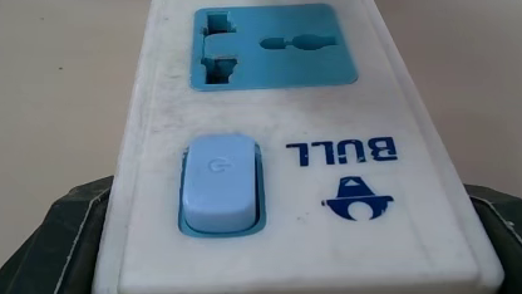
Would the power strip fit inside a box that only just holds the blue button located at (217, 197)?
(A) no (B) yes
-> (A)
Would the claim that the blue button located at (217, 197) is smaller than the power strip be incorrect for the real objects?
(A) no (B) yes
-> (A)
